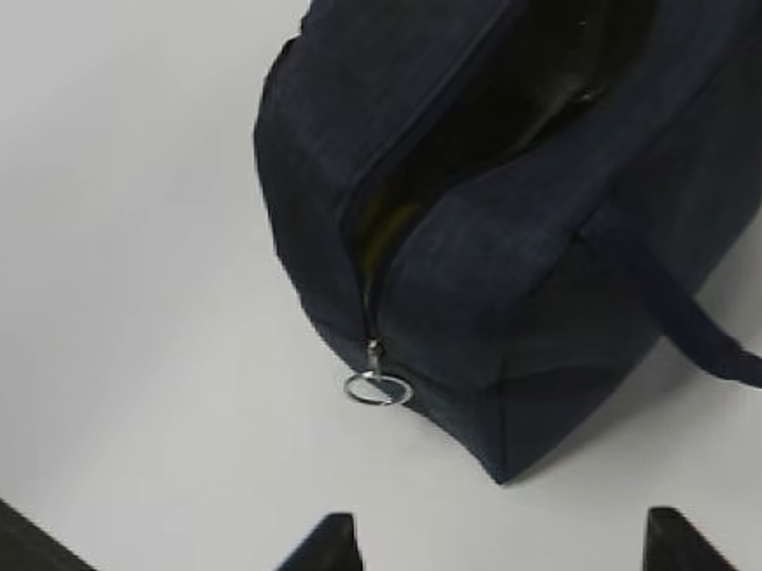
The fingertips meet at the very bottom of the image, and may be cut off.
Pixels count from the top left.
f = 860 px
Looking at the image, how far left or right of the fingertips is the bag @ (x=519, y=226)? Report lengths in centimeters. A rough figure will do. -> Around 1 centimeter to the right.
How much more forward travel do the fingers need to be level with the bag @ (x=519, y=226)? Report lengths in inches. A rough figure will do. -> Something like 7 inches.
